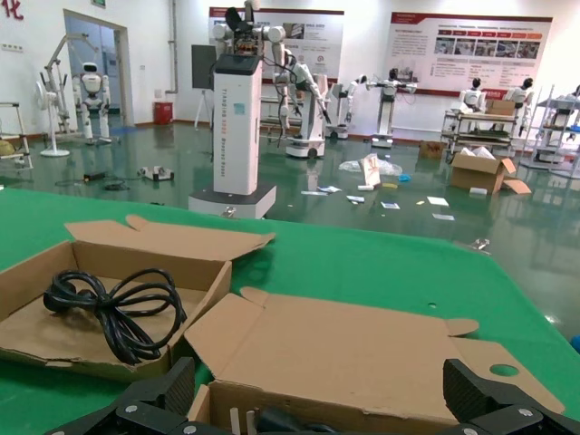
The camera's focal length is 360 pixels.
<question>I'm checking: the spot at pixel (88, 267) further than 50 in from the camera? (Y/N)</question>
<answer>N</answer>
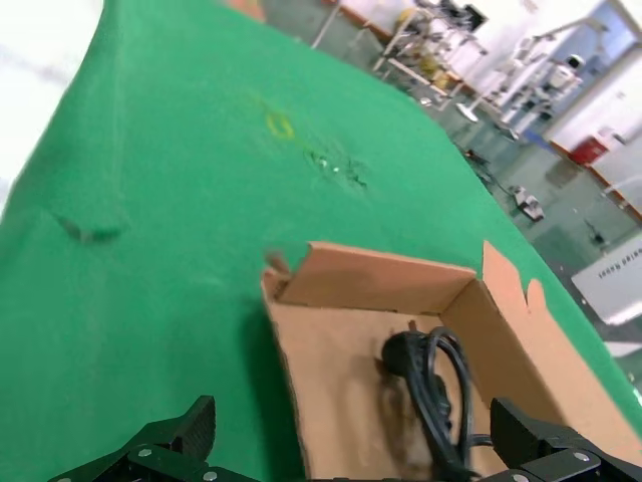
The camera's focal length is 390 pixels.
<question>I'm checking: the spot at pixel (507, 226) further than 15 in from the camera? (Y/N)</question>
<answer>Y</answer>
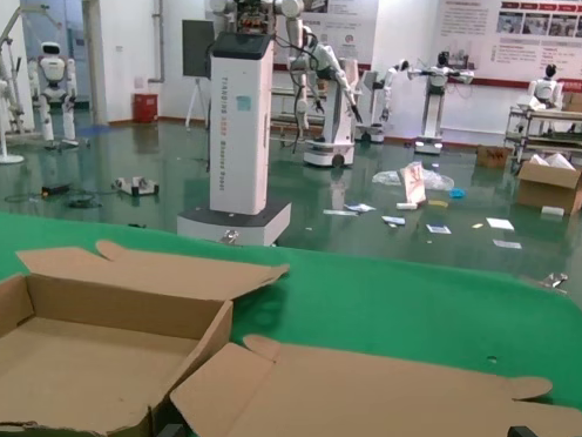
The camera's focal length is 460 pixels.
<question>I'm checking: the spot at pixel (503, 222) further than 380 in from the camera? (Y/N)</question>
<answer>N</answer>
